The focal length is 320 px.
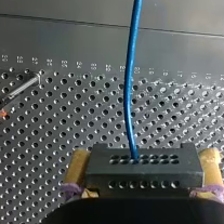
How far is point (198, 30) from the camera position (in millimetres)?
426

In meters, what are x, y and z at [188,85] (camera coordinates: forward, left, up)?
(0.449, -0.107, 0.038)

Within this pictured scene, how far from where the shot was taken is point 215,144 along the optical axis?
1.553 feet

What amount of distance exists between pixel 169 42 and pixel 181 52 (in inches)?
0.83

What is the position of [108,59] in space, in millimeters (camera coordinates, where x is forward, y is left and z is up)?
(446, 4, 72)

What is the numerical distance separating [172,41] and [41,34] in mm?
174

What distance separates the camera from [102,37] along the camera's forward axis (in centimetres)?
43.8

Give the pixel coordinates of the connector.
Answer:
(143, 169)

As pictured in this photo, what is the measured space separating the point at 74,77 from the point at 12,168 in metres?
0.171

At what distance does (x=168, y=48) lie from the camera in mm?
436

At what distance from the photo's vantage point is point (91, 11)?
16.90 inches

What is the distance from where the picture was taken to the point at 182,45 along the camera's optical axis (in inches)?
17.06

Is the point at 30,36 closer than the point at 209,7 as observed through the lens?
No

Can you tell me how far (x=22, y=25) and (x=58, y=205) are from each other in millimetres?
275

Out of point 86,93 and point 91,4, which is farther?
point 86,93

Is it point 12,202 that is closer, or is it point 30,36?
point 30,36

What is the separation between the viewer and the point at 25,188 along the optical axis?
0.516 metres

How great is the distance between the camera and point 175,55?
438mm
